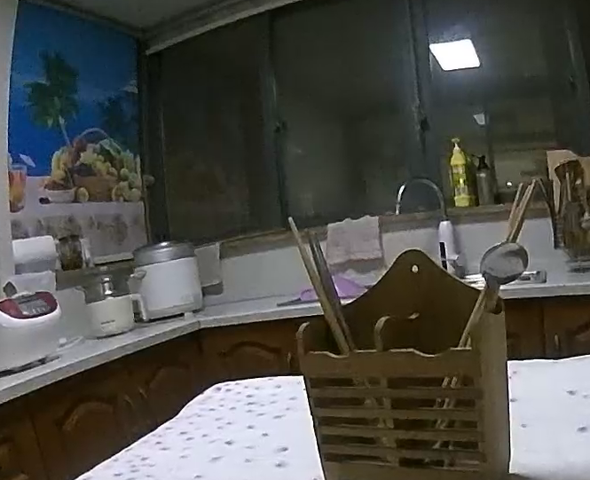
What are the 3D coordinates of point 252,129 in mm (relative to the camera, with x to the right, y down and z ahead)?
(-215, -519, 2543)

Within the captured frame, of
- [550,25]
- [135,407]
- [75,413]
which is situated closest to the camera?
[75,413]

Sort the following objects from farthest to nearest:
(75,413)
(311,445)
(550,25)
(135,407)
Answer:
(550,25) > (135,407) > (75,413) > (311,445)

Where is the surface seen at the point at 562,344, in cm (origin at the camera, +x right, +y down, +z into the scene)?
(70.1, 25.8, 129.6)

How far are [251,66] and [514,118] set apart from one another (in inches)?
48.70

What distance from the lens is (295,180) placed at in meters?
2.437

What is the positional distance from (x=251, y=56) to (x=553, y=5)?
53.44 inches

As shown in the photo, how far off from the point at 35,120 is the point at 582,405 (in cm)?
224.2

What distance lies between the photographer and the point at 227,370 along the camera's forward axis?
68.24 inches

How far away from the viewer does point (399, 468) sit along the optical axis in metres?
0.376

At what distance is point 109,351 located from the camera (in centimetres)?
138.4

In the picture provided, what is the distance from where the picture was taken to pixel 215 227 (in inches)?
102.11

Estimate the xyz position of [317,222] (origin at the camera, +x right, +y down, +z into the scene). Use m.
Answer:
(0.093, -0.076, 2.374)

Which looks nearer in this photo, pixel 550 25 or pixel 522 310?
pixel 522 310

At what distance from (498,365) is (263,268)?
1958mm

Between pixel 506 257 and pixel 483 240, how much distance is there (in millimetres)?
1616

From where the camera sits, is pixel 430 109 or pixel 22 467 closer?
pixel 22 467

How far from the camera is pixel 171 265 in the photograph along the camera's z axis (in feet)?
6.683

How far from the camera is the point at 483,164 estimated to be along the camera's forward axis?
1966 mm

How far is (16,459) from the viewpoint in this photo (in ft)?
3.463

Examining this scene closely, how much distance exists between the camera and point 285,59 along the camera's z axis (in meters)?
2.499

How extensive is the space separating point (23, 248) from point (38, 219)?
24.7 cm

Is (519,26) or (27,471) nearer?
(27,471)
